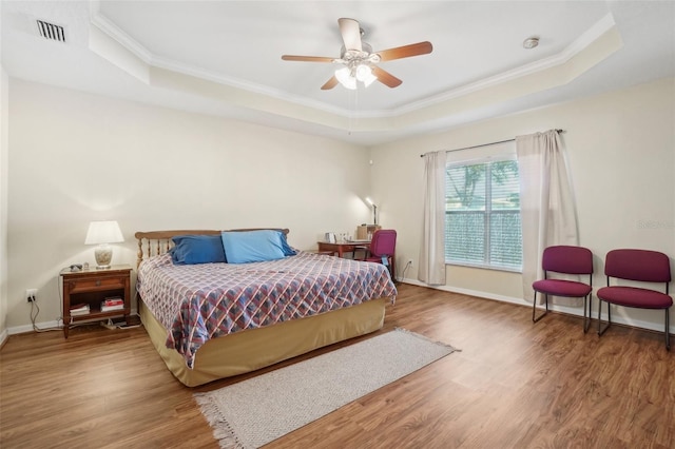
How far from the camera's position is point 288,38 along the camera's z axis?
9.34ft

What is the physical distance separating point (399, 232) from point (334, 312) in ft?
10.1

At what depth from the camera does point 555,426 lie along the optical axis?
1717 mm

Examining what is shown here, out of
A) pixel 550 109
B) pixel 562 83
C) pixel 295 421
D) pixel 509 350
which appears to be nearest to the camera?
pixel 295 421

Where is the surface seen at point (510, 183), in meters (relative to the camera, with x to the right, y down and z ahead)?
(2.39, -0.56, 4.26)

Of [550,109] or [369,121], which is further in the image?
[369,121]

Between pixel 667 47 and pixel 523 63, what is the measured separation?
3.66ft

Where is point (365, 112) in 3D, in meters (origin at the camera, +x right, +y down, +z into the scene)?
(0.44, -1.76, 4.84)

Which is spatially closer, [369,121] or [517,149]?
[517,149]

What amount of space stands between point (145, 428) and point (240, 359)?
27.3 inches

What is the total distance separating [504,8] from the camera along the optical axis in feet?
8.05

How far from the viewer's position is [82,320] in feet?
9.94

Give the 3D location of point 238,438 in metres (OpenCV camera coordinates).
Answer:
(-0.51, 1.12, 1.62)

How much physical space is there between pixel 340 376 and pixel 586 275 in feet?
10.3

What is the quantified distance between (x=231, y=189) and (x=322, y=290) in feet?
7.88

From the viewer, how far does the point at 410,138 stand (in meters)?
5.37

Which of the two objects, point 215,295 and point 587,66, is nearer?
point 215,295

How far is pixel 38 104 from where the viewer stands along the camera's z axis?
3119mm

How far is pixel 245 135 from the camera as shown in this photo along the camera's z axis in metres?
4.46

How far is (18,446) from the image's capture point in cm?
154

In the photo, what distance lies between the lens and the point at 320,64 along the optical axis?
11.0ft

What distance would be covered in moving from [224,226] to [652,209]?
4.92 meters

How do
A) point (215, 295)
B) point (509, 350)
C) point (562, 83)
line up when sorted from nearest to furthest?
point (215, 295), point (509, 350), point (562, 83)
